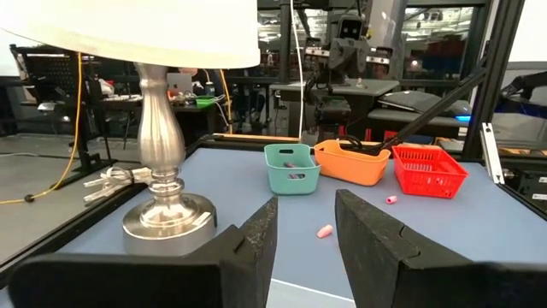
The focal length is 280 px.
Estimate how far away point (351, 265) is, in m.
0.087
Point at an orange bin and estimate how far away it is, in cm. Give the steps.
Location: (354, 167)
Edges: (315, 156), (383, 169)
Apparent size = sqrt((383 - 315)^2 + (169 - 156)^2) = 69 px
Actual size ≈ 14.2 cm
Distance = focal length * actual size / apparent size = 280 * 14.2 / 69 = 57.6 cm
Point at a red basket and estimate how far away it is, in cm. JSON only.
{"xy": [432, 175], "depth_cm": 50.5}
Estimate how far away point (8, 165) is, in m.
2.720
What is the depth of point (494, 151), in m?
0.624
